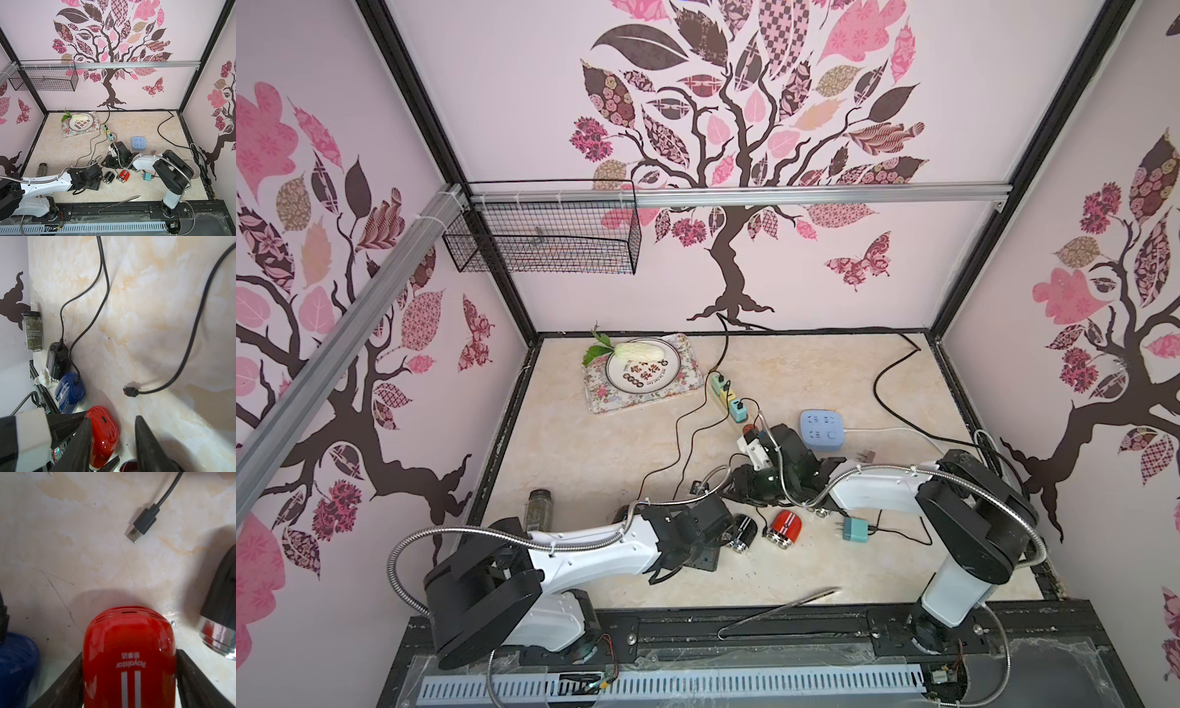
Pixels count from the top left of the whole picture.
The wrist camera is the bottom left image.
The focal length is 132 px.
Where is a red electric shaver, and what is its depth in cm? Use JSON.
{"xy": [130, 645], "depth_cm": 6.8}
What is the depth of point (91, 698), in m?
0.066
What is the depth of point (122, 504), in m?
0.087
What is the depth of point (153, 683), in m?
0.068
